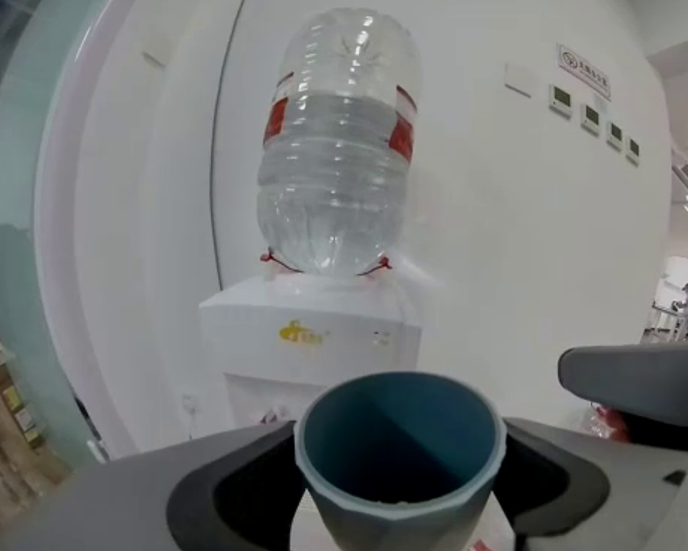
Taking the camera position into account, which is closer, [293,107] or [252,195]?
[293,107]

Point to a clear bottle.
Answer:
(334, 145)

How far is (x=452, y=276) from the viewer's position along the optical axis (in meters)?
0.53

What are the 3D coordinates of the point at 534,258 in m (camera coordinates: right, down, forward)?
(0.526, -0.066, 0.493)

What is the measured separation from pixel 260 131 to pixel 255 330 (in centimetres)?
47.8

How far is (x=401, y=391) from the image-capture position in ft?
0.29

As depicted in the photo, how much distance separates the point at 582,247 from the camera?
1.527ft

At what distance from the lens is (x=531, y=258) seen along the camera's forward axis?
49.4cm

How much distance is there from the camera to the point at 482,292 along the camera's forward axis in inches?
20.62

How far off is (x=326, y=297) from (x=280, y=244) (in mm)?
110

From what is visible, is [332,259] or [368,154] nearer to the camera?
[368,154]

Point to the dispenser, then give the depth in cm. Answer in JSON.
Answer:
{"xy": [310, 361], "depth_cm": 28.1}

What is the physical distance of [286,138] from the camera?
29.2 cm

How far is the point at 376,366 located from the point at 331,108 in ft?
1.13

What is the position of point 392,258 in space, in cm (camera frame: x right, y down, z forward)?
(11.5, -4.3, 53.5)

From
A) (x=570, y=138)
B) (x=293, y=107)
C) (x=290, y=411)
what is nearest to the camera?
(x=293, y=107)

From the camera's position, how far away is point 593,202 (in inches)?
17.29

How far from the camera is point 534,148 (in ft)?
1.47

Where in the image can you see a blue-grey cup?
[397, 481]

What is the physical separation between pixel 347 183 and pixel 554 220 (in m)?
0.61
